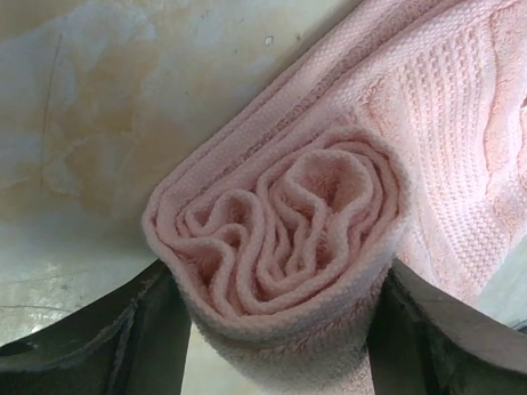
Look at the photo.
> For alignment with the salmon-pink towel located at x=286, y=225, what lateral step should the arm take?
Right 3 millimetres.
